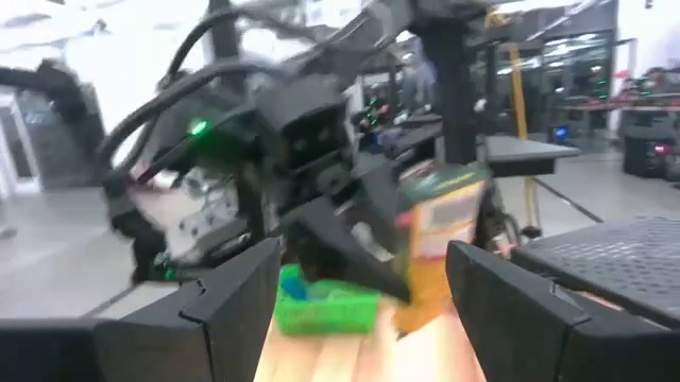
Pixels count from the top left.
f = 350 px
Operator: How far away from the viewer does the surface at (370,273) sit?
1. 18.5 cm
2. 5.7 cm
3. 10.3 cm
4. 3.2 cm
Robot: 1. 18.5 cm
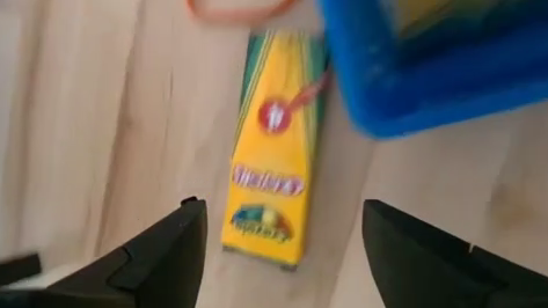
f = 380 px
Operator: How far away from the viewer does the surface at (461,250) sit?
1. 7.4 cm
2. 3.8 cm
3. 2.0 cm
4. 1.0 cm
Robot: 1. 7.4 cm
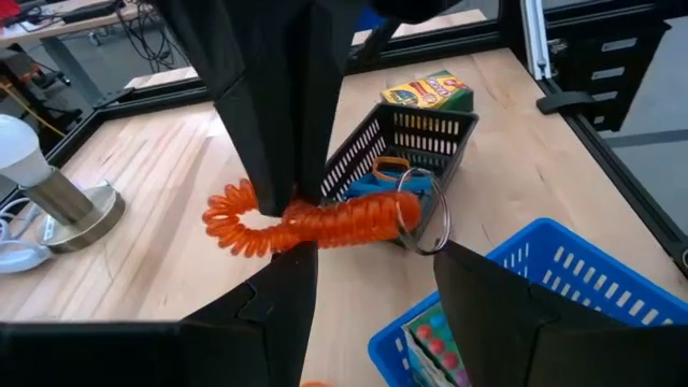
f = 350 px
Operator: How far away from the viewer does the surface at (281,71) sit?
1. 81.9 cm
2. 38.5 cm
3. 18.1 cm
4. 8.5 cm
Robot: 4. 8.5 cm
